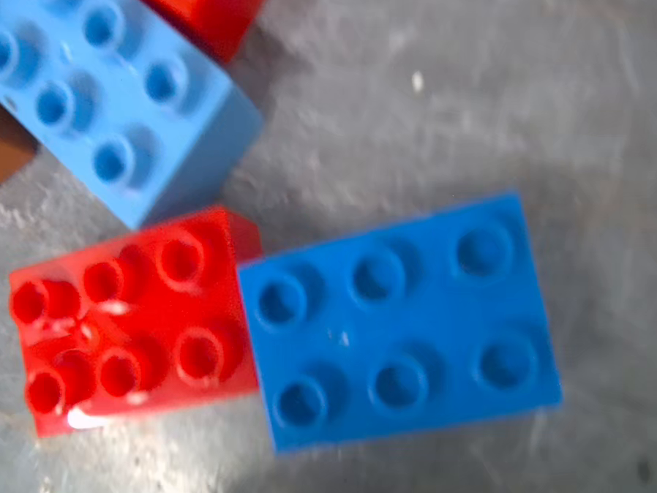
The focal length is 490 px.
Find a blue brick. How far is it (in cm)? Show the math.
Pixel: (399, 322)
Endpoints: (255, 360), (540, 297)
Span in pixels = √((540 - 255)² + (360 - 297)²) = 292 px
Actual span ≈ 4.8 cm
Distance = focal length × actual span / span in pixels = 490 × 4.8 / 292 = 8.1 cm
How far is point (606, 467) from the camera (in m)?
0.091
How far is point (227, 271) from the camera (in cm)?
9.1
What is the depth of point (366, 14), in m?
0.101
